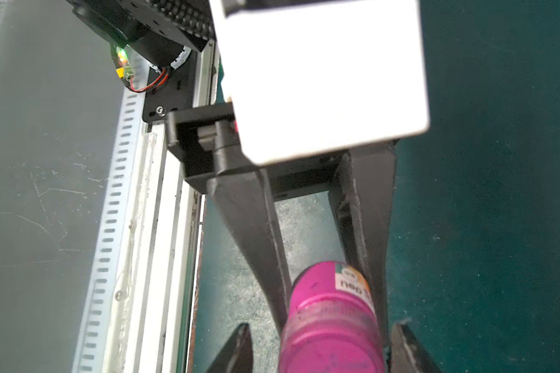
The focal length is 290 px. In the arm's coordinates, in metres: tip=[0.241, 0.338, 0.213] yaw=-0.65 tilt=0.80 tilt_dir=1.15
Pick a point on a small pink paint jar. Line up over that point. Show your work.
Small pink paint jar: at (331, 365)
Going straight down, the gripper lands at: (316, 340)
Gap right in the picture ~ 0.006 m
Gap up in the picture ~ -0.005 m
Picture right, in the arm's axes = (cos(yaw), sin(yaw)) = (cos(-0.65), sin(-0.65)) = (0.796, -0.605)
Picture up, in the arm's axes = (-sin(yaw), cos(yaw)) = (0.605, 0.796)
Move = gap right * picture right + gap up * picture up = 0.006 * (0.796, -0.605) + (-0.005) * (0.605, 0.796) = (0.002, -0.008) m
New position = tip + move = (0.241, 0.338) + (0.002, -0.008) = (0.243, 0.330) m
Length of the move = sqrt(0.002**2 + (-0.008)**2) = 0.008 m
Lined up before moving (within 0.02 m)? 0.008 < 0.02, so yes
